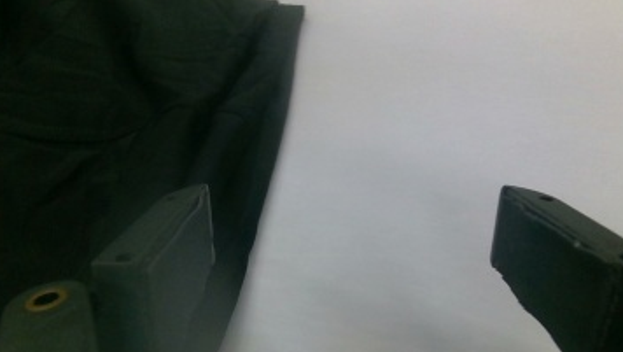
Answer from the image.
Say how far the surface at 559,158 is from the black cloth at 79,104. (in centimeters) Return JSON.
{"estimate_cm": 24.4}
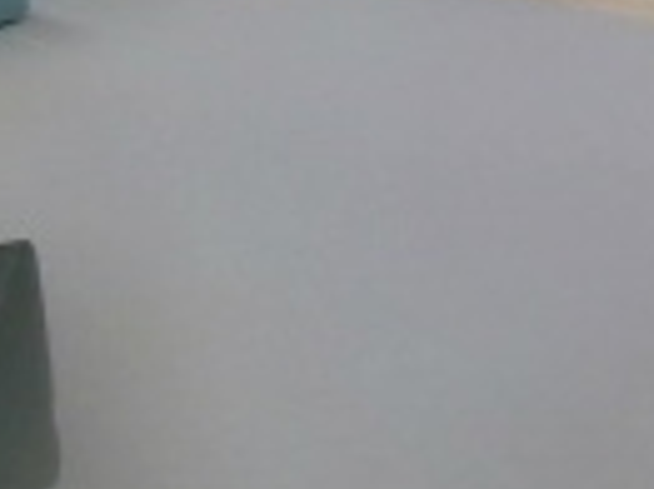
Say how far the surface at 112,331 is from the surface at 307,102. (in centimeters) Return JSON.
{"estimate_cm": 15.8}
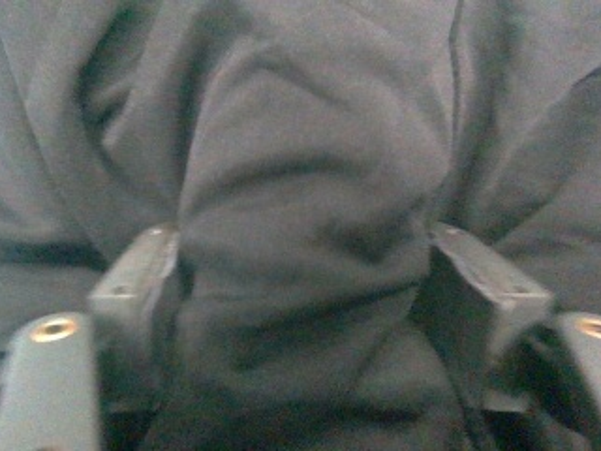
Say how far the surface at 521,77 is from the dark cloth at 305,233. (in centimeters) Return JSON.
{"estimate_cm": 7.5}
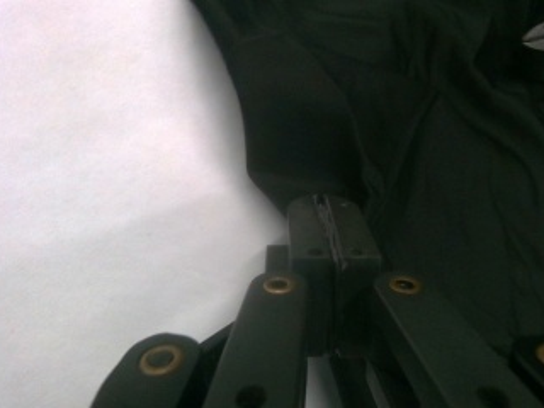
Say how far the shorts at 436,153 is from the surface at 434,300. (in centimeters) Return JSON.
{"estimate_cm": 11.4}
